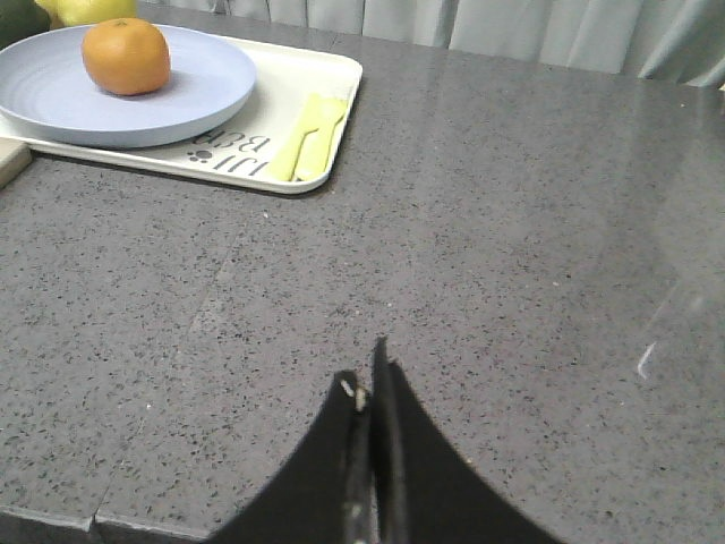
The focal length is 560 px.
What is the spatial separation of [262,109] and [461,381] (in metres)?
0.339

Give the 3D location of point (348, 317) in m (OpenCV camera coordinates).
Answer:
(-0.006, 0.036, 0.339)

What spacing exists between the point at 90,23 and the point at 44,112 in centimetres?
13.6

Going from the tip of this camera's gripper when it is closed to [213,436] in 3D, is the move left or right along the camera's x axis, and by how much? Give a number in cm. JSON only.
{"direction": "left", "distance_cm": 7.4}

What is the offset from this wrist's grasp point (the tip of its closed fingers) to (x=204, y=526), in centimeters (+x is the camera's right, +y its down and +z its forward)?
(-7.0, 8.3, 12.6)

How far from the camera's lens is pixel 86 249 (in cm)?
36.1

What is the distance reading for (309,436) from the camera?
86mm

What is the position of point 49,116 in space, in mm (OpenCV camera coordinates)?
(-265, -122, 482)

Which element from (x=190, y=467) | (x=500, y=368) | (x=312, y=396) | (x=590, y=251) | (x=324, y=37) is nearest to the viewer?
(x=190, y=467)

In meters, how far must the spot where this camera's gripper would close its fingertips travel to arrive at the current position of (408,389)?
0.017

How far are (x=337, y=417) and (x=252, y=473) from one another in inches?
7.55

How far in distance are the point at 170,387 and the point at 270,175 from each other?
19.6 centimetres

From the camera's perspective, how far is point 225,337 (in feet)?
1.046

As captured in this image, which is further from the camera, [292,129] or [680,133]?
[680,133]

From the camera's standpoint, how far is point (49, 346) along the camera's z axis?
304 mm

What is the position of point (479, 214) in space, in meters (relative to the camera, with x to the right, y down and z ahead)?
(0.095, -0.035, 0.438)

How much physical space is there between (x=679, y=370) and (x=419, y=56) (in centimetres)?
47.6

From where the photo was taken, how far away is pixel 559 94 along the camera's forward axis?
2.067 ft

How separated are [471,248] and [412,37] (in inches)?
16.34

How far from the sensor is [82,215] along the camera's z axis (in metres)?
0.385

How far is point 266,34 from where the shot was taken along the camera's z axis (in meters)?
0.686

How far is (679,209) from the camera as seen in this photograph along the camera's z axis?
1.556 ft

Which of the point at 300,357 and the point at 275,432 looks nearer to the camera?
the point at 275,432

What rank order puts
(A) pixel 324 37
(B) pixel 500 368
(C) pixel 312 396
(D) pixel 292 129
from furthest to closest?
(A) pixel 324 37 > (D) pixel 292 129 > (B) pixel 500 368 > (C) pixel 312 396

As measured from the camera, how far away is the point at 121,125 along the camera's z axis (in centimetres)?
48.3

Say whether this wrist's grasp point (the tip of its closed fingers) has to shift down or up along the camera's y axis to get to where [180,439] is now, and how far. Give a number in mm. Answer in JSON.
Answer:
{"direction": "down", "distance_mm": 55}

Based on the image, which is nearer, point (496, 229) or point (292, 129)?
point (496, 229)
